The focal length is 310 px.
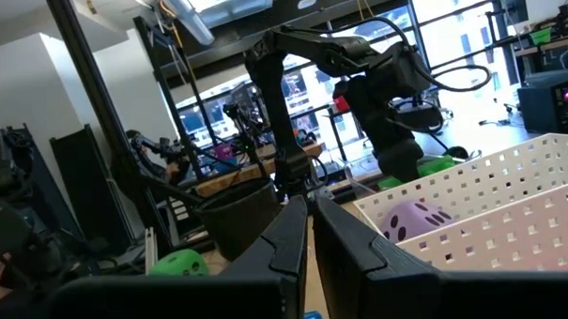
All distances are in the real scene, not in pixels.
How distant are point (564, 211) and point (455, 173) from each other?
14.2 centimetres

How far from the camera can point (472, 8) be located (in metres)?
4.002

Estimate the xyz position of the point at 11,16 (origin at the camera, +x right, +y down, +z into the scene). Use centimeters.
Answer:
(-268.0, -140.9, 303.6)

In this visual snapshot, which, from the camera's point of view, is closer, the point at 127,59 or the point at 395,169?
the point at 395,169

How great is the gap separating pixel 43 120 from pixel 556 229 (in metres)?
3.884

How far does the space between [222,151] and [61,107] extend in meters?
1.886

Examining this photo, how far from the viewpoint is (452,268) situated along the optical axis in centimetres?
27.7

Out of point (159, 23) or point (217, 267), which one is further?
point (159, 23)

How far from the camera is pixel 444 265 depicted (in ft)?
0.905

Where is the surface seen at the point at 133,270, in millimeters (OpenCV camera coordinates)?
(-385, 285, 781)

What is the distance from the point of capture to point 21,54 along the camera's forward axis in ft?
9.882

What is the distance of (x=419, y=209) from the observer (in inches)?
14.17

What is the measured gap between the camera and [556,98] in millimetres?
2808

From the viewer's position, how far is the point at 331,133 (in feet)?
13.490

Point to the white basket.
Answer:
(513,197)

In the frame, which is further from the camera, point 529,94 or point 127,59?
point 127,59

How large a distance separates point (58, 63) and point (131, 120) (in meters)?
0.854

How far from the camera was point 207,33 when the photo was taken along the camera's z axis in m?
3.913
